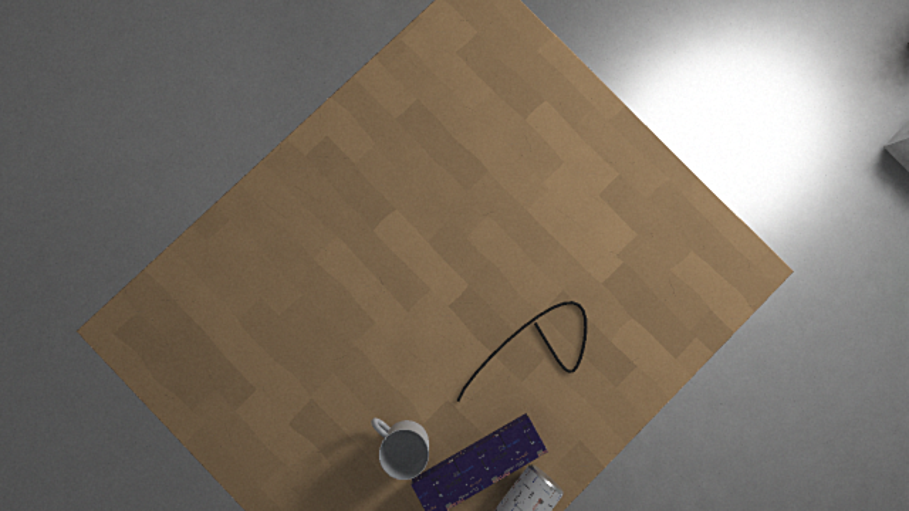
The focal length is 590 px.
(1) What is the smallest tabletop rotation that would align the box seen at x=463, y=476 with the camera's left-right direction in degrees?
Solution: 29°
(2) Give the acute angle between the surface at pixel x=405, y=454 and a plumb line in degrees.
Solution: 90°
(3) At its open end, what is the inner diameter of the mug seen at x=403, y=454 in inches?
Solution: 3.1 inches
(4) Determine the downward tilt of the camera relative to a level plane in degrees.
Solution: 85°
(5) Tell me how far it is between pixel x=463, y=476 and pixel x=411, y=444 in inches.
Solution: 4.3 inches
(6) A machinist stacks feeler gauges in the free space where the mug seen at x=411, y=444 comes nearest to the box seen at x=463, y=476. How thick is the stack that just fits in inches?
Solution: 0.7 inches
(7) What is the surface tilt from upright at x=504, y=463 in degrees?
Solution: 90°
